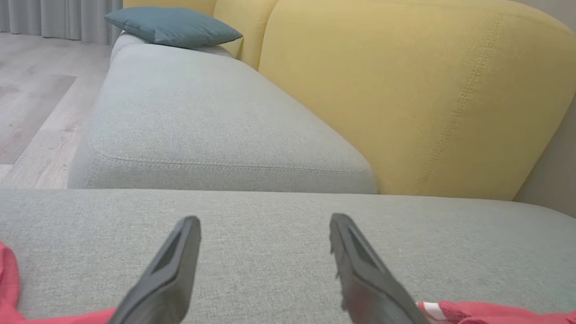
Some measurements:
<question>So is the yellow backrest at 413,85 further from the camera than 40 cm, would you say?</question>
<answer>yes</answer>
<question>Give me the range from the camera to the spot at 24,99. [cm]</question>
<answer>148.9 cm</answer>
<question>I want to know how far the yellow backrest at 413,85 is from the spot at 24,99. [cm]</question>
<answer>168.3 cm</answer>
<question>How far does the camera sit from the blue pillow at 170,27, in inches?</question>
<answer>57.8 in</answer>
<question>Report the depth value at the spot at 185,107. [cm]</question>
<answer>65.6 cm</answer>
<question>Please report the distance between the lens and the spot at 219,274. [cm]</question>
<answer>24.5 cm</answer>
